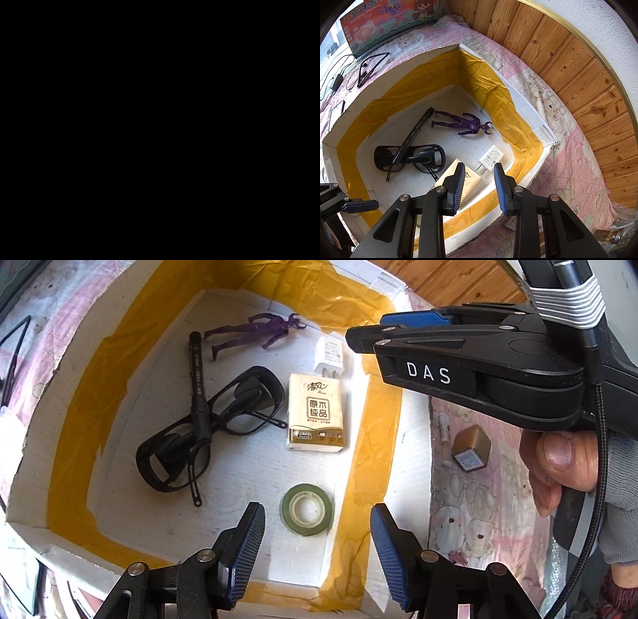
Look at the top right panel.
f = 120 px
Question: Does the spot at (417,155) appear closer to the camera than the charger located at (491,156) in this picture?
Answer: Yes

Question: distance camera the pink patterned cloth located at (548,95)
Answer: About 32.8 cm

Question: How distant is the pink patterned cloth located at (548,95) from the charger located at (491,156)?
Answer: About 28.0 cm

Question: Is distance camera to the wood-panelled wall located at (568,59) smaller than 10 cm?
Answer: No

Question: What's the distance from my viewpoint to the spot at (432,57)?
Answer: About 16.3 cm

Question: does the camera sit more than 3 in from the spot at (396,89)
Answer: Yes

